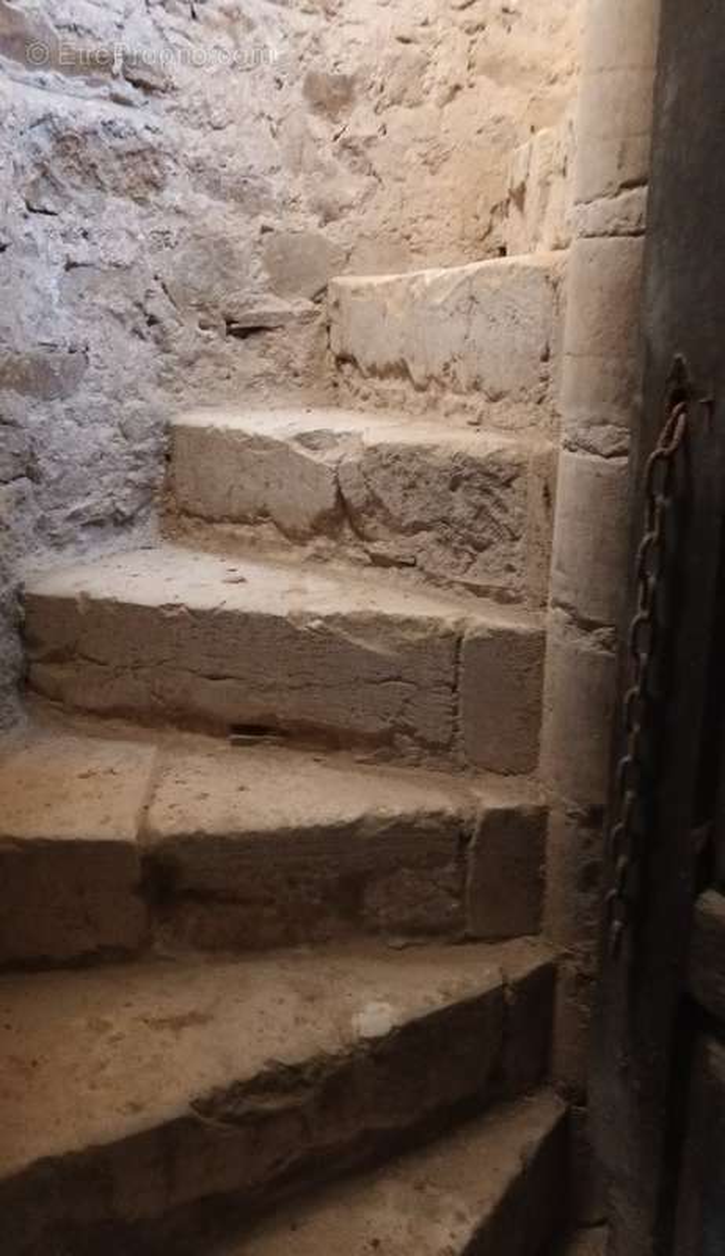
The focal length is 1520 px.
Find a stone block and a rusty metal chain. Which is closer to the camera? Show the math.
Stone block: at (289, 655), depth: about 188.2 cm
Rusty metal chain: at (639, 674), depth: about 156.1 cm
Depths: 156.1 < 188.2
Closer to the camera: rusty metal chain
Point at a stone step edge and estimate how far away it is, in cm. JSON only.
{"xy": [367, 500], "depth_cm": 199.2}
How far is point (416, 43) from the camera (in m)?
2.369
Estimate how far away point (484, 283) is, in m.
1.927
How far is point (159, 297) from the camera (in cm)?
221.7
